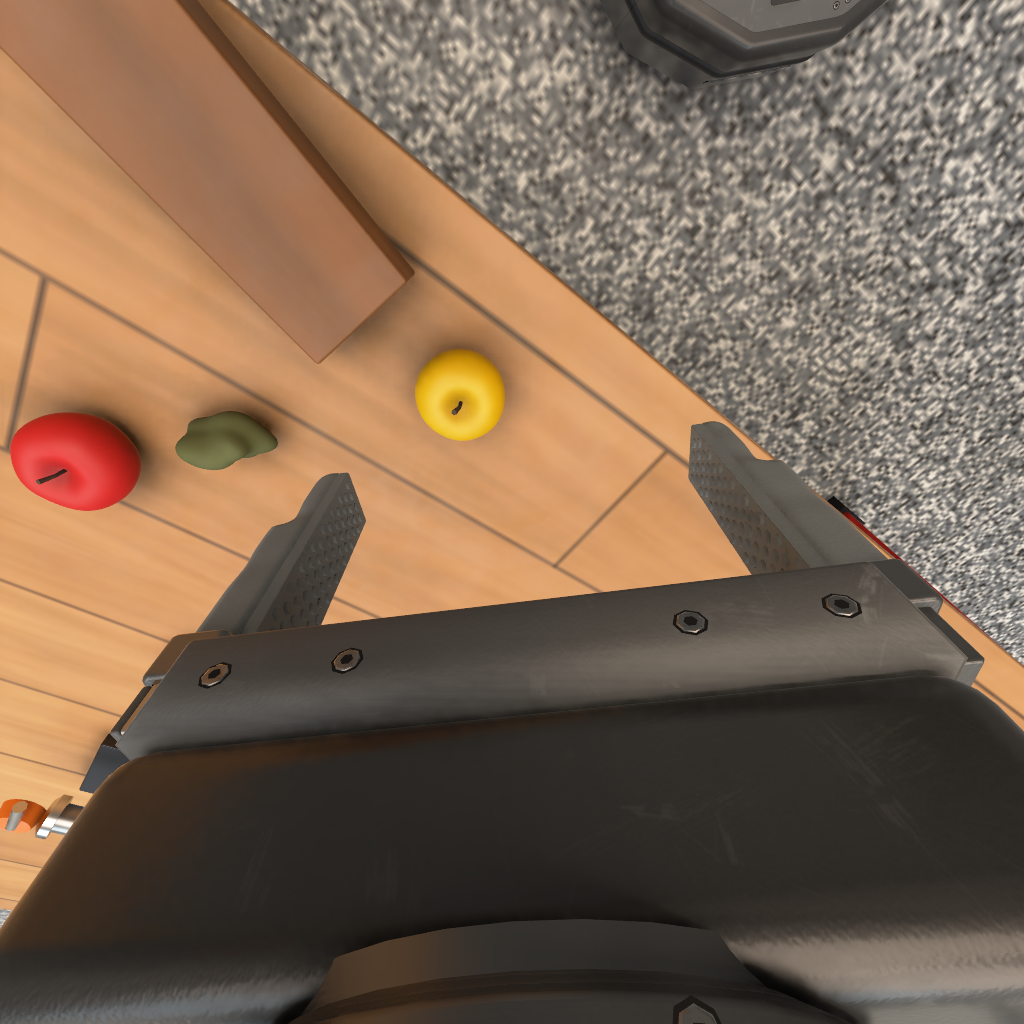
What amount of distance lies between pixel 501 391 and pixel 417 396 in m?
0.050

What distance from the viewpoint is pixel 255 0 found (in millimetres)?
830

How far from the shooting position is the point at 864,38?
2.906ft

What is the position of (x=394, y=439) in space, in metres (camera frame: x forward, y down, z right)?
(0.337, -0.050, -0.081)

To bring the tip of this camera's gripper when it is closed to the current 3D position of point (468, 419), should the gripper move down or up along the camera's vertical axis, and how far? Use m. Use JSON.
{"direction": "up", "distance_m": 0.043}

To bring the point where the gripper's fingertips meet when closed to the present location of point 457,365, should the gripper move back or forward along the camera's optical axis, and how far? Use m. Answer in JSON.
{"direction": "forward", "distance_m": 0.113}

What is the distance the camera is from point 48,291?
279mm

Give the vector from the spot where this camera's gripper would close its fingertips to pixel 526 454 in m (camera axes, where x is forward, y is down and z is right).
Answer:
(0.183, -0.028, 0.008)

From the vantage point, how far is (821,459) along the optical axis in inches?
53.31

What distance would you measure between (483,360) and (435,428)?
0.163 feet

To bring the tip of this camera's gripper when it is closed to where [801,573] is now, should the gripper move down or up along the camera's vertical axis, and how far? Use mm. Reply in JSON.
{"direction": "down", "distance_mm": 22}

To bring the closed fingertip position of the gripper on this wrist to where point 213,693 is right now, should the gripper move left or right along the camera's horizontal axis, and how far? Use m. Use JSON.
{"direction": "left", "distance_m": 0.046}

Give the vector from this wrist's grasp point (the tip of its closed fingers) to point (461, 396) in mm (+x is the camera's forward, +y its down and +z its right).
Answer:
(123, -55, -32)

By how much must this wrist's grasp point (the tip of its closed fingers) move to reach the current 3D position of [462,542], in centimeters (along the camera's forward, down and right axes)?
(22.3, 3.6, -4.2)

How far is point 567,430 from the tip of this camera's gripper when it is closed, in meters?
0.184

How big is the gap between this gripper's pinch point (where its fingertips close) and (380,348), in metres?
0.186

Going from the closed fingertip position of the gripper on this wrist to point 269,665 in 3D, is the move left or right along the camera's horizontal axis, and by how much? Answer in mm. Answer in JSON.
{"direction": "left", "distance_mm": 39}

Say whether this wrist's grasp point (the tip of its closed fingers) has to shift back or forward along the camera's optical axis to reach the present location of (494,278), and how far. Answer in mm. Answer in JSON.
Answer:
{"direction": "forward", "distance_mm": 121}

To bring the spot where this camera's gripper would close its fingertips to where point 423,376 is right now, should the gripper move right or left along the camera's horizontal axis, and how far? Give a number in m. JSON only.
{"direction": "left", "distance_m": 0.054}

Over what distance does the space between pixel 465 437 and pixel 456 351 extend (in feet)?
0.165
